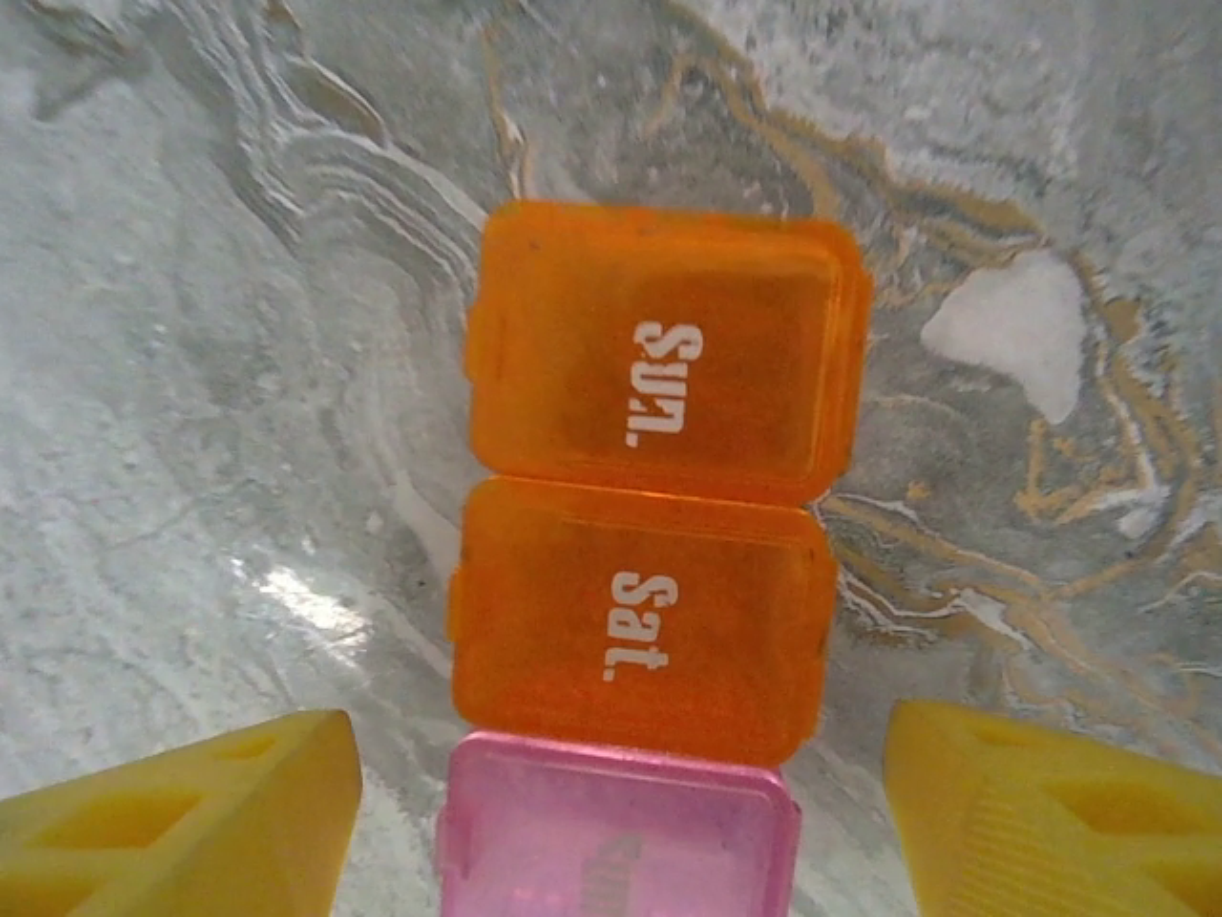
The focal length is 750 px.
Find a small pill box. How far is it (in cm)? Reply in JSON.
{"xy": [554, 830], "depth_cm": 9.1}
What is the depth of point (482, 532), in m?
0.083
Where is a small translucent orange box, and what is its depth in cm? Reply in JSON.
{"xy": [669, 352], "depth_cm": 7.7}
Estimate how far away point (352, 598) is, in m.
0.107
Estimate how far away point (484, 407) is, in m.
0.081
